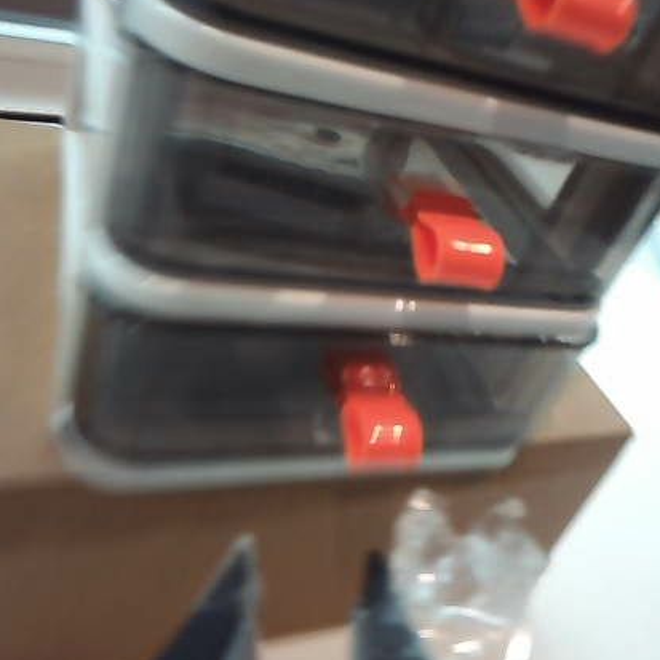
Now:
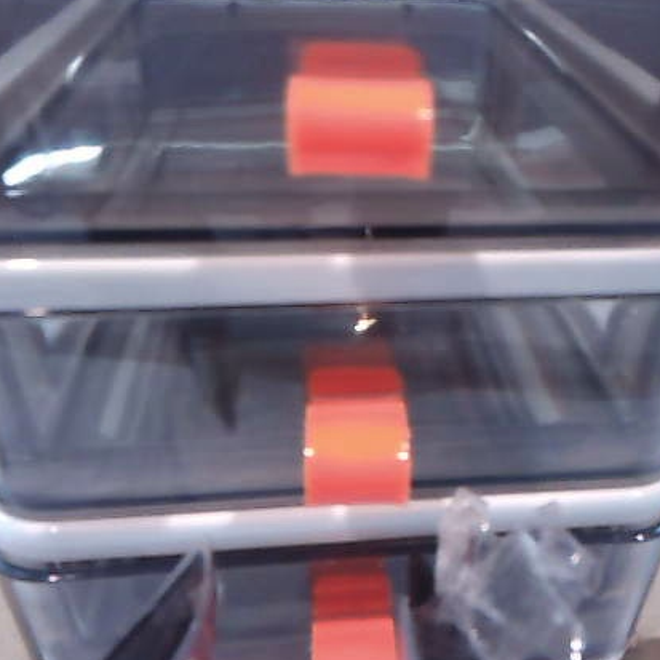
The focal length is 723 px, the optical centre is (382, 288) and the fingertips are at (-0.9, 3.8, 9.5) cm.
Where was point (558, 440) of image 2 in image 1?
[510, 271]
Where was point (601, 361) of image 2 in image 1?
[549, 222]
